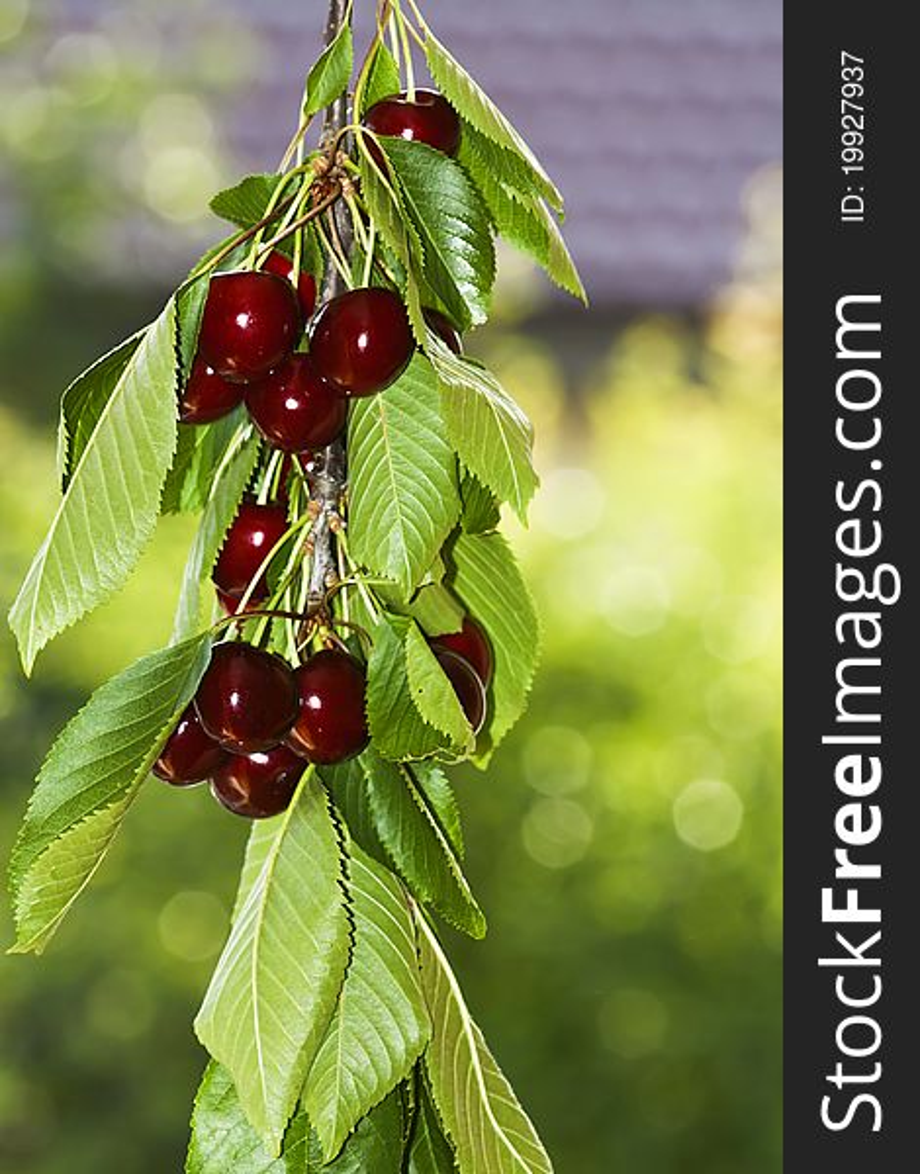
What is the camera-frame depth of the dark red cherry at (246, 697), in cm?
96.9
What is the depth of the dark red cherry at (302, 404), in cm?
98.3
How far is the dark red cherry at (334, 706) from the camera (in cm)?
97.8
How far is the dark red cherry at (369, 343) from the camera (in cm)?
97.0
